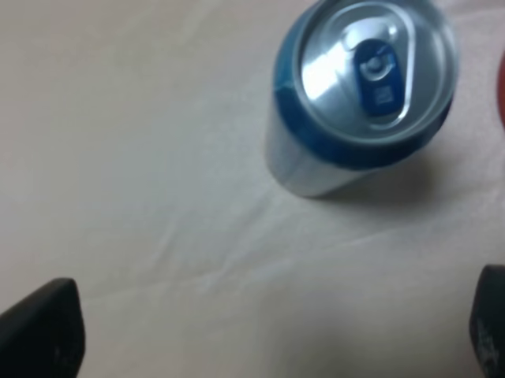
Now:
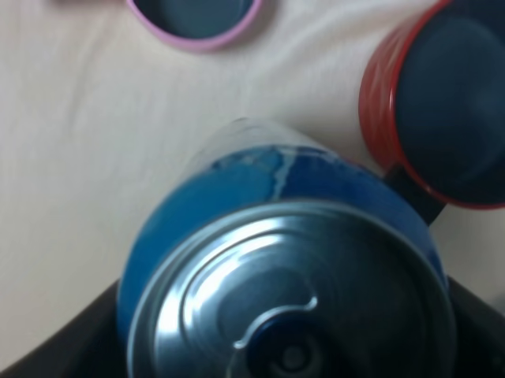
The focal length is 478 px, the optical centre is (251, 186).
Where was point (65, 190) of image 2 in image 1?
[162, 87]
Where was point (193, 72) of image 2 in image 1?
out of view
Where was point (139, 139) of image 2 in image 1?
[250, 52]
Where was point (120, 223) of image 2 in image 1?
[208, 134]
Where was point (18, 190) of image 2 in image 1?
[116, 75]
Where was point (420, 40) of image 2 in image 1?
out of view
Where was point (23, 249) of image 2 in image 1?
[101, 137]
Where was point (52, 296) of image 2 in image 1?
[115, 196]
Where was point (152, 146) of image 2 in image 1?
[262, 62]
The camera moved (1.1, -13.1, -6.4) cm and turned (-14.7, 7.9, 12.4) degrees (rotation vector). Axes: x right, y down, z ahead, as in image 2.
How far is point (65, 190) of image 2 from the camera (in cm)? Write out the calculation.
Match in image 1: (162, 87)
Lens distortion: small
Without the rotation = (162, 87) rotated by (14.7, -7.9, -12.4) degrees = (44, -25)
Parallax in y = -25 - 190 = -215 px
Pixels from centre = -25 - 186 = -211 px
Depth = (focal length * move down - pixels from centre * move ahead) / parallax = (478 * (-13.1) - (-211) * (-6.4)) / (-215) = (-6261.8 - 1350.4) / (-215) = -7612.2 / (-215) = 35.4 cm
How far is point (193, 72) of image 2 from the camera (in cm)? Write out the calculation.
Match in image 1: out of view, so can't triangulate
Depth by eye: about 35.7 cm
